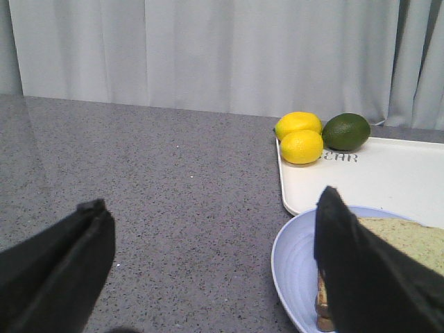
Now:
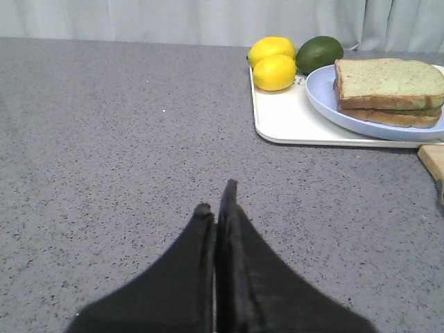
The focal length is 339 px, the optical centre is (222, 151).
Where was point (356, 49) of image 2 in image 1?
[383, 125]
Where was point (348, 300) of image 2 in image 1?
out of view
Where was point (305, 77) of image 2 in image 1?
[331, 152]
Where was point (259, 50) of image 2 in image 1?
[286, 124]
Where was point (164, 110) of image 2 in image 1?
[192, 176]
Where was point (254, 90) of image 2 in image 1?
[280, 161]
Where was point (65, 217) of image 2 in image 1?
hidden
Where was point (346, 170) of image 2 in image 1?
hidden
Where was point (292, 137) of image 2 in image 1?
hidden
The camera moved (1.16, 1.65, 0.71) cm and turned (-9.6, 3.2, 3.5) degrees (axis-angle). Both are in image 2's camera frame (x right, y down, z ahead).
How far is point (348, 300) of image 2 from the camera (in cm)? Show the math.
In image 1: out of view, so can't triangulate
Depth ~ 28.0 cm
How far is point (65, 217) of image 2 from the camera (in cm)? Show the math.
In image 1: hidden, so can't triangulate
Depth ~ 34.1 cm
